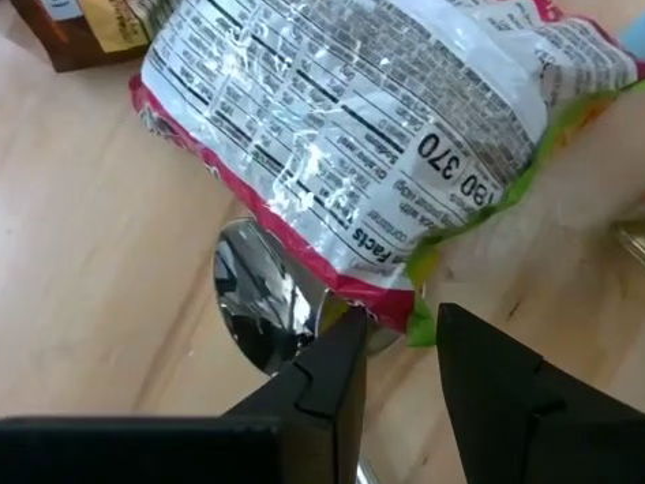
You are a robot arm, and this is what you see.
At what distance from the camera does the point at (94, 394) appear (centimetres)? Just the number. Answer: 17.5
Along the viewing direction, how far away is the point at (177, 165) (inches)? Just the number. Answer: 6.7
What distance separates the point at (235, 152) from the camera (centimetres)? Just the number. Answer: 11.4
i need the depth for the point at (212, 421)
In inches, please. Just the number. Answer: 1.5
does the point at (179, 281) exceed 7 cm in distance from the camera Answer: yes
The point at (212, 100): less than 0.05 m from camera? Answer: no
